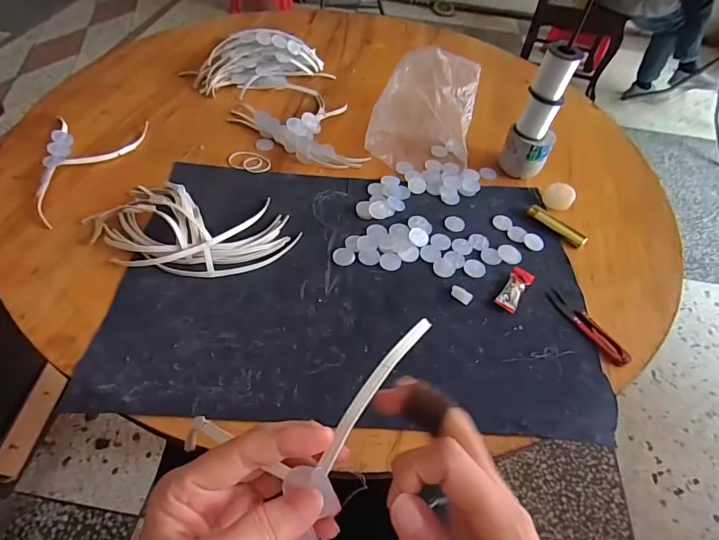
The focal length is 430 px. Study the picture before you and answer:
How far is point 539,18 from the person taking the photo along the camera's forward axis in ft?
7.272

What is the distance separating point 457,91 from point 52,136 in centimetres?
58.2

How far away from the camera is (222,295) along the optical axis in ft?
1.498

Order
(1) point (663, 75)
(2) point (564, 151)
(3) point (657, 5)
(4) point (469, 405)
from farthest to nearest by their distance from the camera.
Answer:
1. (1) point (663, 75)
2. (3) point (657, 5)
3. (2) point (564, 151)
4. (4) point (469, 405)

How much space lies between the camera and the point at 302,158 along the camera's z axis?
61.1cm

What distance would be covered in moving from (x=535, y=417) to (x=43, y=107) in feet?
2.532

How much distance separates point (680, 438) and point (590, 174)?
0.916 m

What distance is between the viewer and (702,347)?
1321 millimetres

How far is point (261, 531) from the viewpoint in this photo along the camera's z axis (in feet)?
0.591

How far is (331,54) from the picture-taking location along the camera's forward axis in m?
0.830

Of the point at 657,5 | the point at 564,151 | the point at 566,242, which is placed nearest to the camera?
the point at 566,242

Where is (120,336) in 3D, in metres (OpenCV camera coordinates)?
(-0.233, 0.065, 0.421)

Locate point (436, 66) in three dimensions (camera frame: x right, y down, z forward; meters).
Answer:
(0.121, -0.320, 0.679)

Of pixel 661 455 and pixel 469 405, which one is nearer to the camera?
pixel 469 405

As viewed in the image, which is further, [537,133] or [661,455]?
[661,455]

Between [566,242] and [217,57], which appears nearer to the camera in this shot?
[566,242]

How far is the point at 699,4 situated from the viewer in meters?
1.826

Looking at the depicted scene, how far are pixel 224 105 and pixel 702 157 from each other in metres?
2.055

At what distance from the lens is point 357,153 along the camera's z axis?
663 mm

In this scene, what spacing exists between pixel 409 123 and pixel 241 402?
433 millimetres

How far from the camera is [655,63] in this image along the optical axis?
203.9 centimetres

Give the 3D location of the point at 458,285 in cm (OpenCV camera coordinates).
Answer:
(11.0, 1.8, 48.3)

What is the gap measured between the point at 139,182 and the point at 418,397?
0.495 metres
